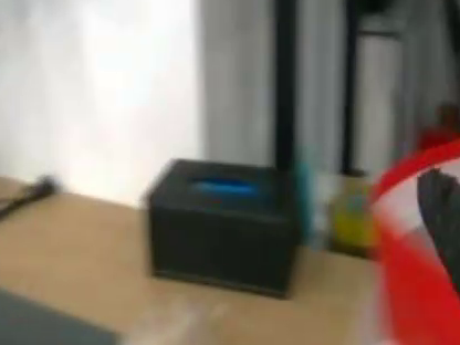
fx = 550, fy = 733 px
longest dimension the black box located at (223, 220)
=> 8.0 inches or so.
